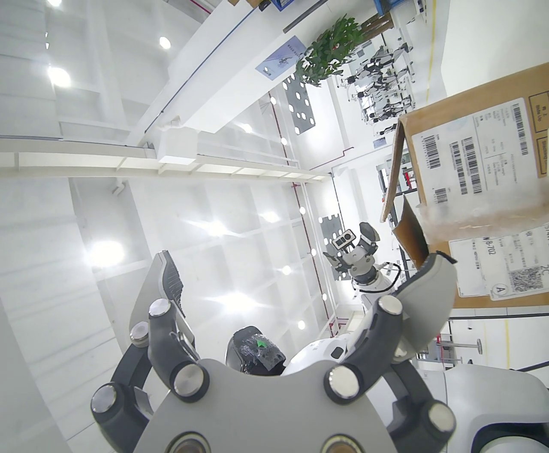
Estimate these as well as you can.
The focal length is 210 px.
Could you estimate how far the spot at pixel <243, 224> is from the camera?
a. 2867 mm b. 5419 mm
b.
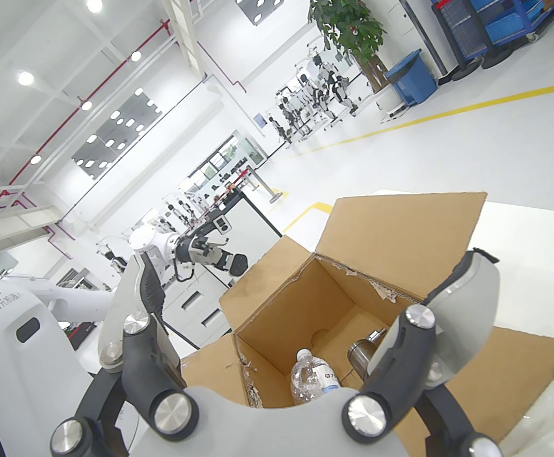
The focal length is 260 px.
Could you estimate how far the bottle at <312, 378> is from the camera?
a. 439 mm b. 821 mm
a.
